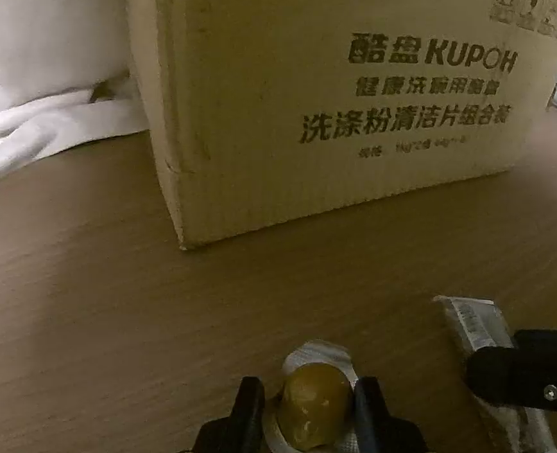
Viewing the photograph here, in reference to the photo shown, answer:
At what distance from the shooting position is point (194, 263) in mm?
170

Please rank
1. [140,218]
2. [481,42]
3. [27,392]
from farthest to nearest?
[140,218] > [481,42] > [27,392]

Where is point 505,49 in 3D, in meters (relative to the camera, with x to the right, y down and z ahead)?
(0.108, -0.092, 0.157)

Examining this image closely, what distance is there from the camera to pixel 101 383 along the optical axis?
125 mm

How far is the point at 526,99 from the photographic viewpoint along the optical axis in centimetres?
19.2

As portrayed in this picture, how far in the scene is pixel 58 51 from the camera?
0.205 metres

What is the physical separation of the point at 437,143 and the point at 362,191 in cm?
4.7

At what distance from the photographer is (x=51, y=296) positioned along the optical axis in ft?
0.504

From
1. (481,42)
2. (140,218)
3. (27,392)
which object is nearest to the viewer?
(27,392)

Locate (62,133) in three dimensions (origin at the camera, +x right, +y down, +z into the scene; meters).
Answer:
(-0.149, -0.069, 0.241)

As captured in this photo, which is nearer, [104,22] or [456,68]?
[456,68]

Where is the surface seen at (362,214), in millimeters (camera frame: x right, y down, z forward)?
(43, -7, 198)

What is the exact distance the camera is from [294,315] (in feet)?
0.496

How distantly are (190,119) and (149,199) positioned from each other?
86 millimetres

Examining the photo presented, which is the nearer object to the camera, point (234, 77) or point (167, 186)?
point (234, 77)

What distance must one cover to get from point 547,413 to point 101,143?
0.965ft

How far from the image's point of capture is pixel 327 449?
105 millimetres

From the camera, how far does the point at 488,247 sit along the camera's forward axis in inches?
7.30

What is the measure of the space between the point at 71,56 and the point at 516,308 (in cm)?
29.1

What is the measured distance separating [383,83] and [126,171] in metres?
0.153

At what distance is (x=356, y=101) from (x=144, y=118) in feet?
0.553

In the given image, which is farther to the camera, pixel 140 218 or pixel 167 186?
pixel 140 218

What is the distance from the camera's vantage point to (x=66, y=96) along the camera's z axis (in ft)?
0.792
